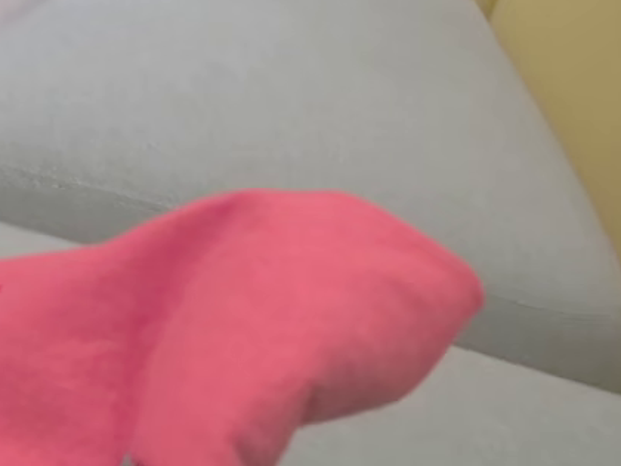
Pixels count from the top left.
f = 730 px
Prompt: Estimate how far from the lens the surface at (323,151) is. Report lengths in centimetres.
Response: 54.9

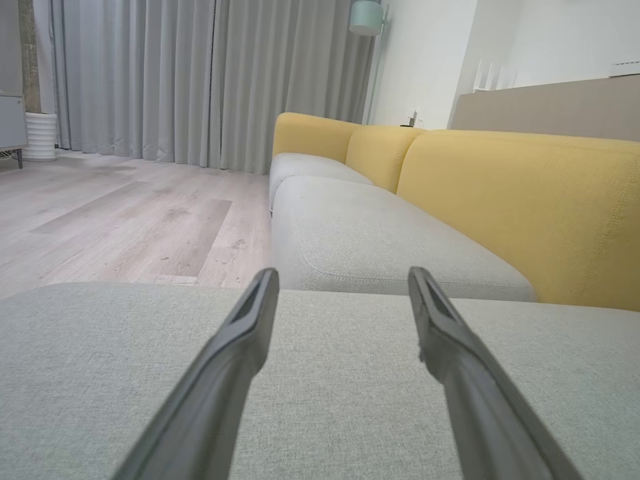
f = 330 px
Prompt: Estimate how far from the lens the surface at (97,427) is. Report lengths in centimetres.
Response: 20.7

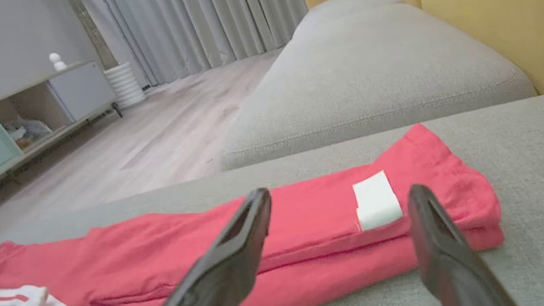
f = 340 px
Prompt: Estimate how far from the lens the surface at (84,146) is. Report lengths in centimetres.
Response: 264.5

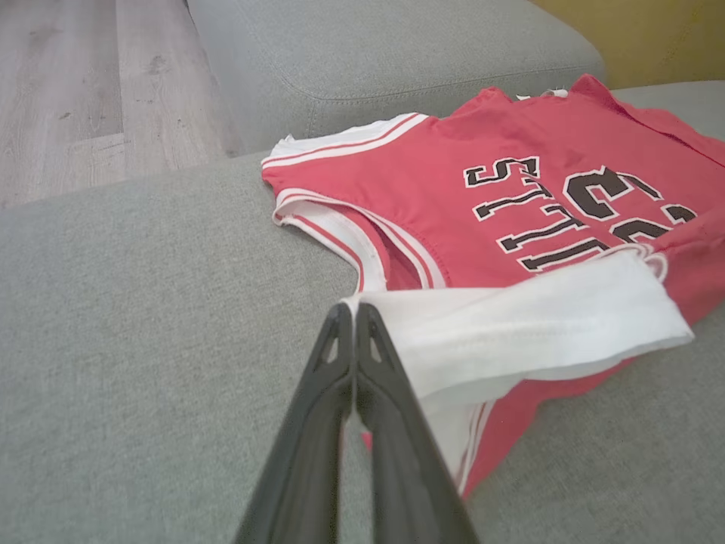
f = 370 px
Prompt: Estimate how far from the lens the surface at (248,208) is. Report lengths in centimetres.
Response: 26.0

